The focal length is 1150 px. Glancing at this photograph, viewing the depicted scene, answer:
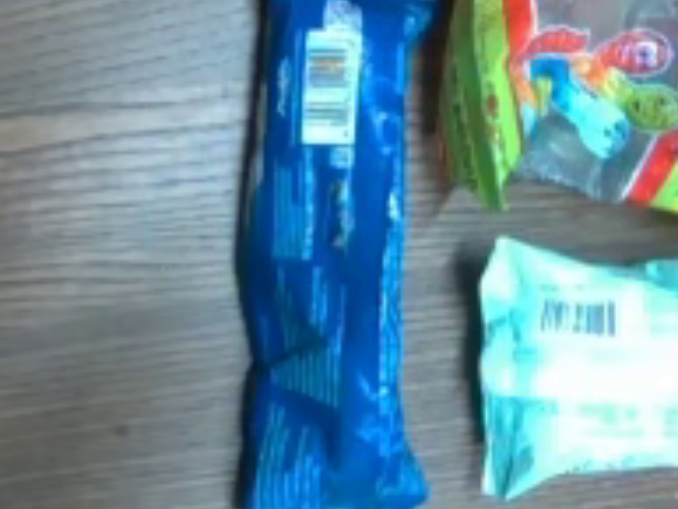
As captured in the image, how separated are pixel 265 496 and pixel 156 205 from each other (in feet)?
0.329

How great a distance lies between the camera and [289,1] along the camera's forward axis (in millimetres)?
367

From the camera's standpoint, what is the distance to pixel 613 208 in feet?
1.365

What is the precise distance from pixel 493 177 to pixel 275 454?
0.364ft

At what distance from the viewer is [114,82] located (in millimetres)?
376

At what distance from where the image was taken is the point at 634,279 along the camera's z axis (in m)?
0.388

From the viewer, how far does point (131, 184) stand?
14.93 inches

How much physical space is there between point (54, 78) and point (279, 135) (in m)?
0.079

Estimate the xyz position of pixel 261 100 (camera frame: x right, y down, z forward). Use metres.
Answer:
(-0.026, -0.050, 0.371)

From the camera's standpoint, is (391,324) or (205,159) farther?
(205,159)

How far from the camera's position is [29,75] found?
370 millimetres

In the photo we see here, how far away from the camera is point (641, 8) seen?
380mm

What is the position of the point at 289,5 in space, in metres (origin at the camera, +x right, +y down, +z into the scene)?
(-0.016, -0.081, 0.366)

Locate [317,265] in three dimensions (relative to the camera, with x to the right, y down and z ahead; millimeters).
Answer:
(-8, 3, 361)

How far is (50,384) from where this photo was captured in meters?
0.377

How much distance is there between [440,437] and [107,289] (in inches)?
4.88

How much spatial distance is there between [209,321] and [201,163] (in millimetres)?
53

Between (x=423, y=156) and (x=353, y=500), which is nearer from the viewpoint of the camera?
(x=353, y=500)

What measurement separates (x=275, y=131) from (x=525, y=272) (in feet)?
0.298

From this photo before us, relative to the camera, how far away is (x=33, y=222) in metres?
0.373
